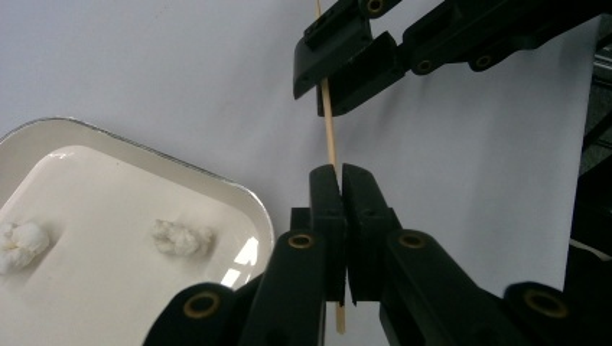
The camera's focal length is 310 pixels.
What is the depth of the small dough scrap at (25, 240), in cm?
14.4
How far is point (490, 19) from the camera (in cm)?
10.8
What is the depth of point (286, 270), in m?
0.062
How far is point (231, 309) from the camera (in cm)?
5.6
